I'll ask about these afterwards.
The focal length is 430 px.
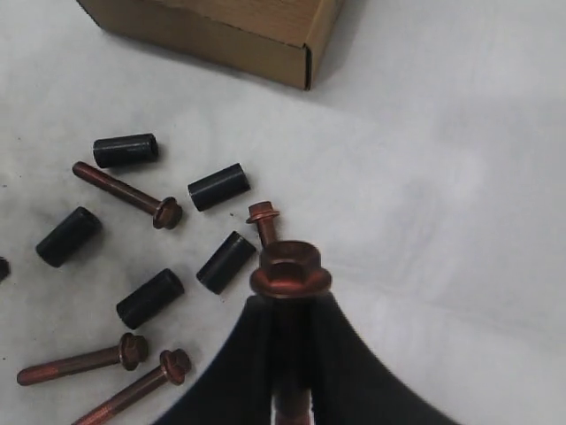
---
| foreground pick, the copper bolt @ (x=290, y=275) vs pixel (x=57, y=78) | the copper bolt @ (x=290, y=275) |
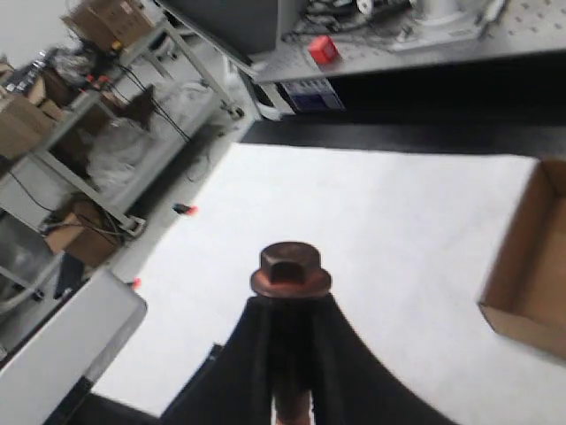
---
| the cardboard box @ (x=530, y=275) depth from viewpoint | 0.376 meters |
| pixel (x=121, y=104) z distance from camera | 2.876 meters |
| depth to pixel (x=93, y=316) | 0.226 meters |
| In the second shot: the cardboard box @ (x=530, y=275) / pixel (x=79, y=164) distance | 2.685 meters |
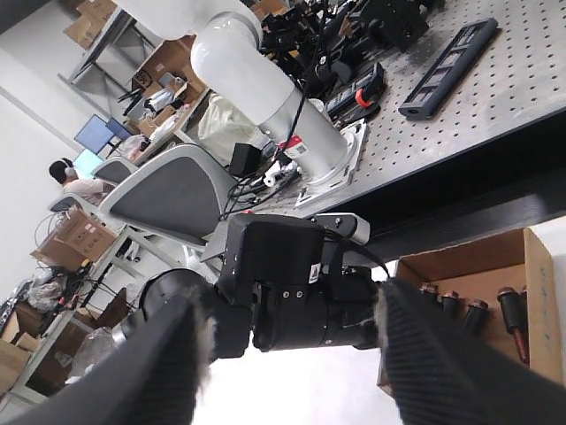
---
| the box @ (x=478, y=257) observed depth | 0.463 meters |
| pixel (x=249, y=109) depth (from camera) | 0.695 meters |
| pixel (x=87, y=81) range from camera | 3.819 meters |
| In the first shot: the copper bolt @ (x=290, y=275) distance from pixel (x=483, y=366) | 0.184 meters |
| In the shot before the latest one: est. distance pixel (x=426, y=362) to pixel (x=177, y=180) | 2.293 meters |
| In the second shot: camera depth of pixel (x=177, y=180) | 2.534 meters |
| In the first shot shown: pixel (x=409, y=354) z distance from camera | 0.236 meters |
